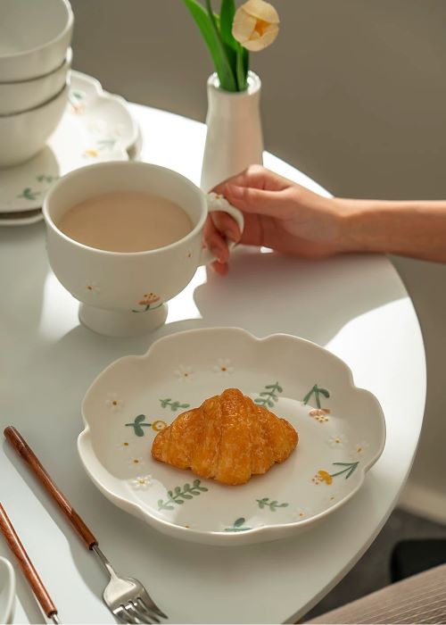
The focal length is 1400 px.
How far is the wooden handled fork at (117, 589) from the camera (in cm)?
85.7
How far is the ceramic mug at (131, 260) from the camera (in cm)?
102.1
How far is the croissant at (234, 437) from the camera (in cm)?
92.1
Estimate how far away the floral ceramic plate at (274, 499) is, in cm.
94.9
